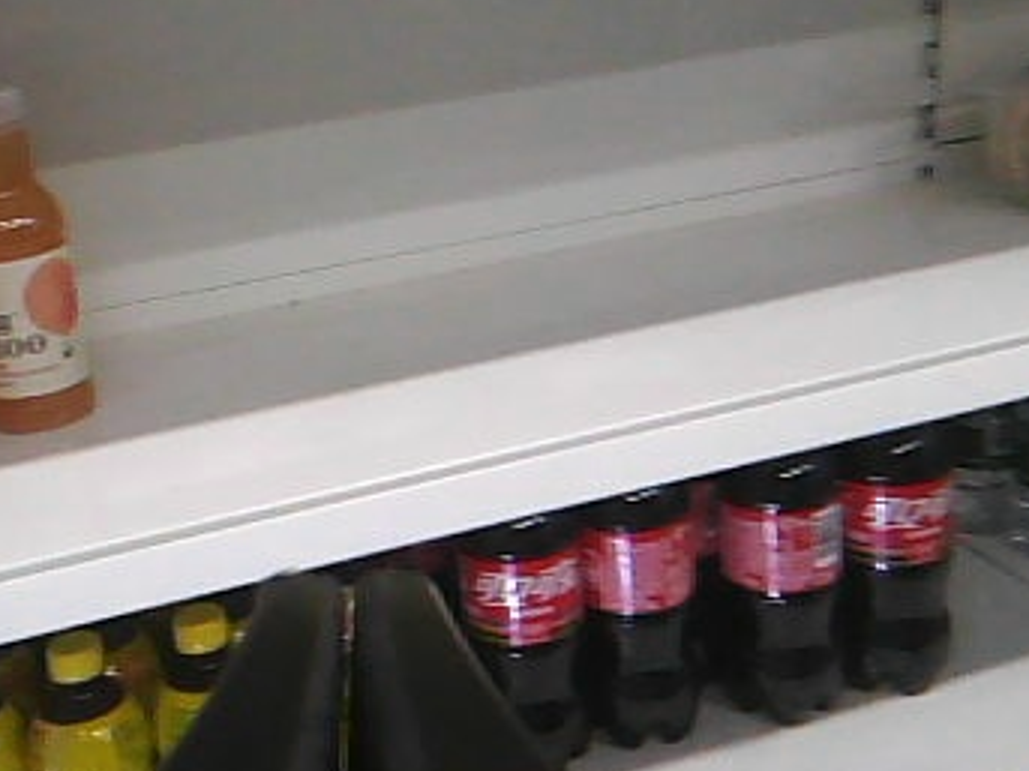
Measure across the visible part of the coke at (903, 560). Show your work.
Physical span ≈ 6.9 cm
Opposite edges: (848, 559), (950, 561)
Span in pixels = √((950 − 848)² + (561 − 559)²) = 102 px
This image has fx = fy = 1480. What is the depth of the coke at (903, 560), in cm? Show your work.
Distance = focal length × physical span / span in pixels = 1480 × 6.9 / 102 = 100.1 cm
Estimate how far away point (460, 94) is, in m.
1.044
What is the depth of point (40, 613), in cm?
68.5
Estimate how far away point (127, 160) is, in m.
0.994
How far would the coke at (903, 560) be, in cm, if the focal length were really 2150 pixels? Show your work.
Distance = focal length × physical span / span in pixels = 2150 × 6.9 / 102 = 145.4 cm
